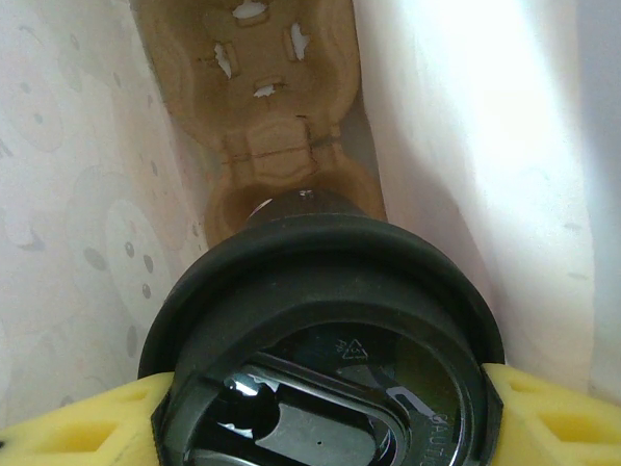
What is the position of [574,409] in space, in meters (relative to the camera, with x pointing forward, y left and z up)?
(0.070, -0.047, -0.031)

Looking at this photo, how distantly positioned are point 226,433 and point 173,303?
2.8 centimetres

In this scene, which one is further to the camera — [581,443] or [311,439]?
[311,439]

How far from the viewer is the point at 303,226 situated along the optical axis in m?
0.082

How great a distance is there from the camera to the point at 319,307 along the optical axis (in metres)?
0.071

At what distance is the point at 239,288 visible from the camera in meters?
0.082

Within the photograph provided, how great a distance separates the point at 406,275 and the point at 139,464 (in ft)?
0.201

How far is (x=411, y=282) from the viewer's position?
0.273ft

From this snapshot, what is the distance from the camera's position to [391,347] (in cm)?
7.7

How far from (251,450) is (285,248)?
4.2 cm

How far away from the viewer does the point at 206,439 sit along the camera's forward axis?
7.9 centimetres

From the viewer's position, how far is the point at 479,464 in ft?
0.278

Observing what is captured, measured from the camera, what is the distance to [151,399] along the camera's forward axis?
0.079m

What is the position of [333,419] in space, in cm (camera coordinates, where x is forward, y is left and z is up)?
(8.1, -0.5, -3.7)

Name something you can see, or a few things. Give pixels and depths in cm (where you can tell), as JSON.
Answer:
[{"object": "takeout coffee", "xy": [328, 336], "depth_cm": 7.6}, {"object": "brown pulp cup carrier", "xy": [260, 76]}]

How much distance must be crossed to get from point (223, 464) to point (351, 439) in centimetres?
2.6
